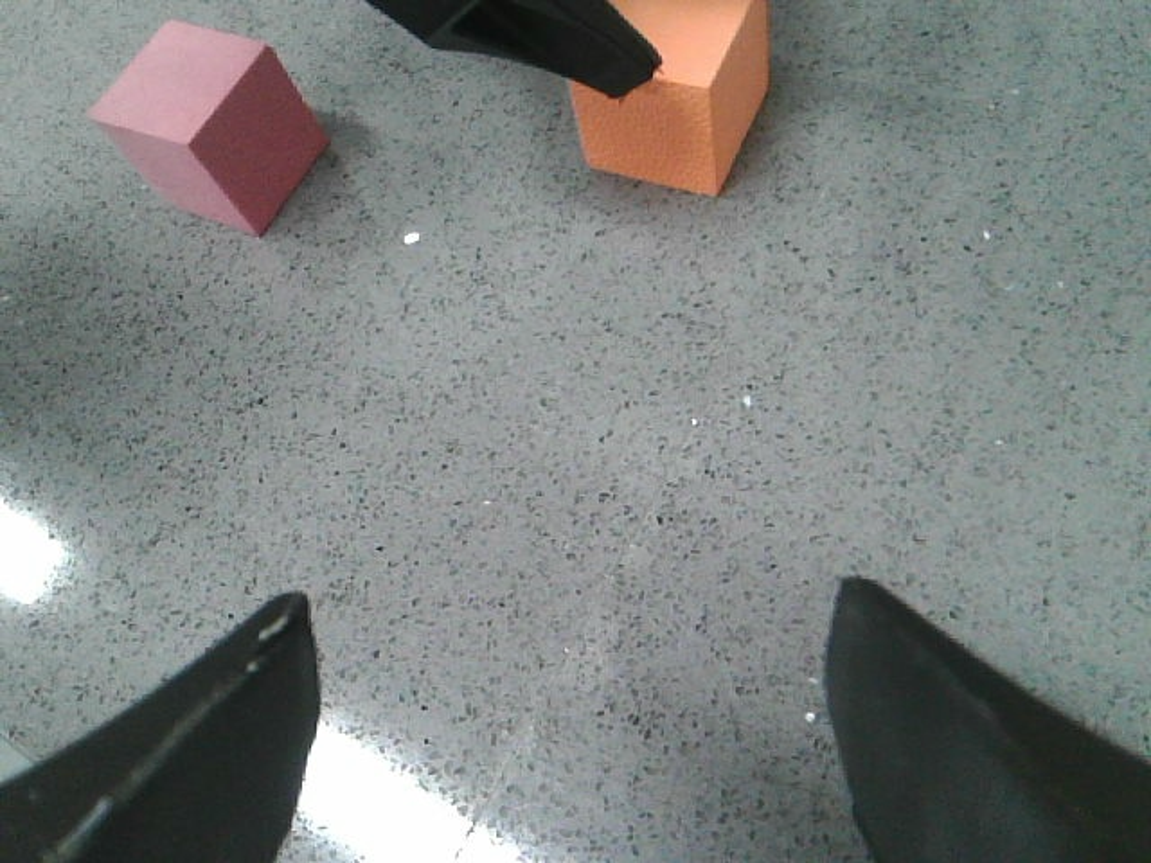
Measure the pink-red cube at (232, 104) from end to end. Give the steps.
Actual span ≈ 8.3 cm
Opposite edges: (160, 191), (275, 55)
Span in the image = √((275 - 160)² + (191 - 55)²) = 178 px
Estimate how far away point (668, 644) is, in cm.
29.1
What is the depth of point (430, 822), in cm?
27.9
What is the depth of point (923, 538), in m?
0.291
